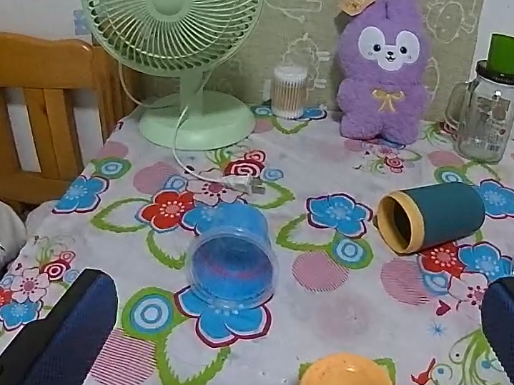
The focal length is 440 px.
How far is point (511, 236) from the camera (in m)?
0.462
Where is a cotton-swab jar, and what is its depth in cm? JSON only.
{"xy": [290, 90], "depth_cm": 67.5}
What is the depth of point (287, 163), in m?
0.573
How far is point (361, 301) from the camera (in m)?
0.372
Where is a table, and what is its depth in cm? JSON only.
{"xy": [350, 313], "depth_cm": 35.9}
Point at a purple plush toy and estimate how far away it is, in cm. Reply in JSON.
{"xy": [384, 71], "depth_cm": 60.7}
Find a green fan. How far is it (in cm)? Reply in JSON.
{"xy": [178, 21], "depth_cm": 46.2}
